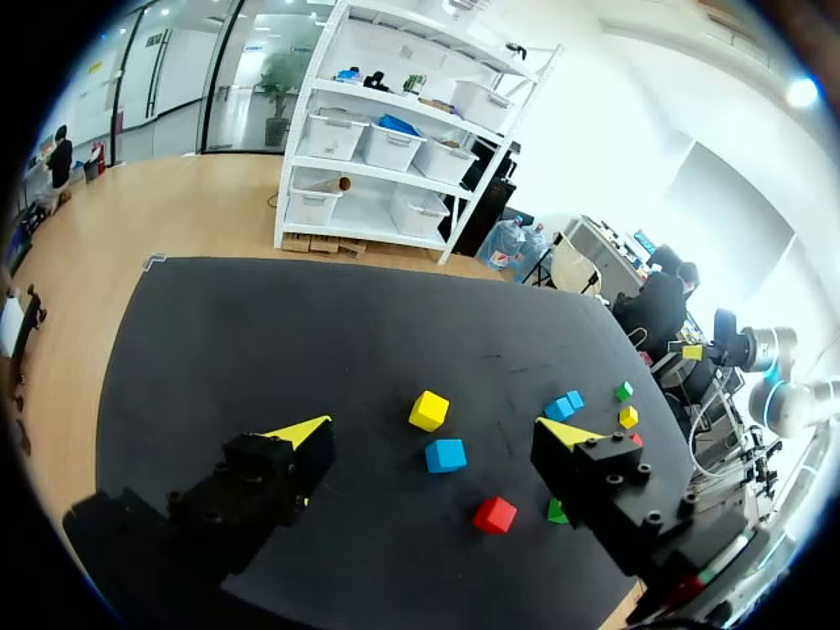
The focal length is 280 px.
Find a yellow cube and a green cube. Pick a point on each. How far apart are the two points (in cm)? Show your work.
Yellow cube: pixel (427, 416), depth ≈ 27.2 cm
Green cube: pixel (625, 390), depth ≈ 47.6 cm
Offset in the image plane ≈ 42.4 cm
Depth offset = 47.6 − 27.2 = 20.4 cm
Distance = √(offset in the image plane² + depth offset²) = √(42.4² + 20.4²) = 47.1 cm
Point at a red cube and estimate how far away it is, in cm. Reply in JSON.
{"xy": [494, 517], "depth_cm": 21.8}
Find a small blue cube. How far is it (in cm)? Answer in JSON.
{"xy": [444, 453], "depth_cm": 25.1}
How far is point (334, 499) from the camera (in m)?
0.20
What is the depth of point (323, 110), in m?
0.98
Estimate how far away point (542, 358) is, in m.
0.47
